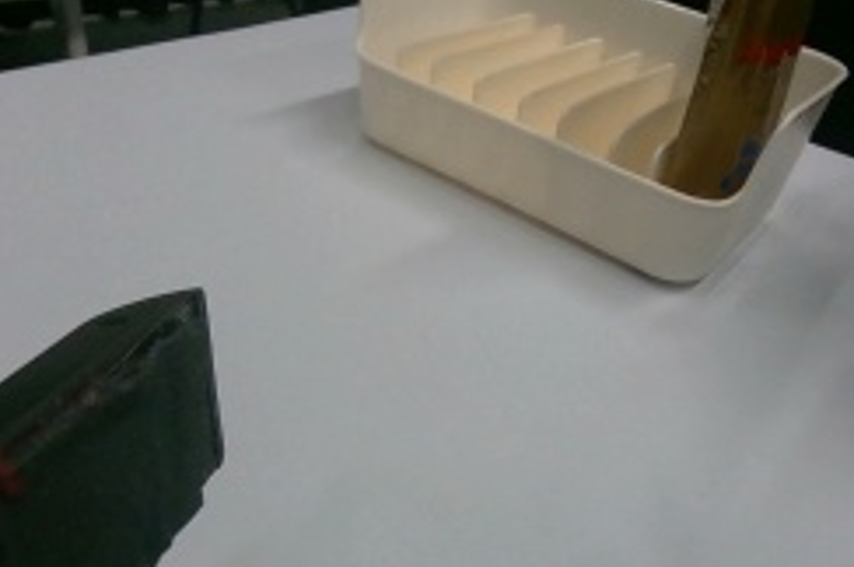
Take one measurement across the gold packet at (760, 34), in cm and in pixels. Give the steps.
Physical size ≈ 3.9 cm
Edges: (709, 19), (799, 46)
Apparent size = √((799 - 709)² + (46 - 19)²) = 94 px
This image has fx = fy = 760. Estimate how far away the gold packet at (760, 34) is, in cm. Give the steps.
Depth = focal length × physical size / apparent size = 760 × 3.9 / 94 = 31.5 cm
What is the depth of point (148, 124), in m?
0.41
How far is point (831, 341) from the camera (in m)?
0.35
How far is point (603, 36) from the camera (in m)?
0.46
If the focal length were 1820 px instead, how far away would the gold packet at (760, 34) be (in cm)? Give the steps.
Depth = focal length × physical size / apparent size = 1820 × 3.9 / 94 = 75.5 cm
